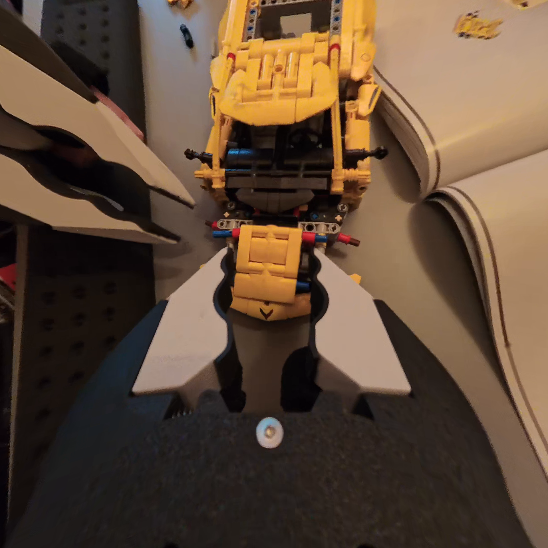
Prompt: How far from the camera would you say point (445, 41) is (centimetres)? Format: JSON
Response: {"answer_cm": 18.4}

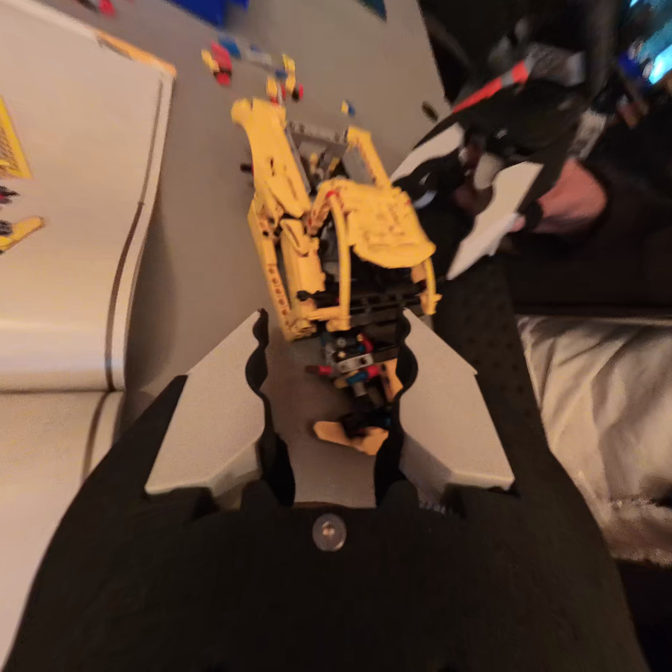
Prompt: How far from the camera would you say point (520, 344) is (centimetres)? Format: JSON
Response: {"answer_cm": 28.3}

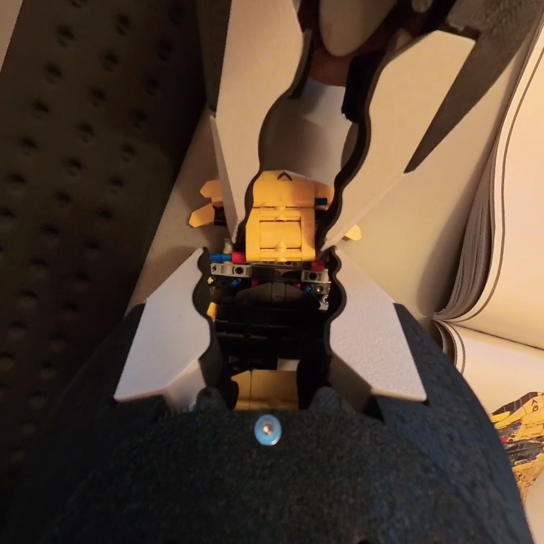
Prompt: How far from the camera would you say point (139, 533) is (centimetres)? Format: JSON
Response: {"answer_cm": 3.7}

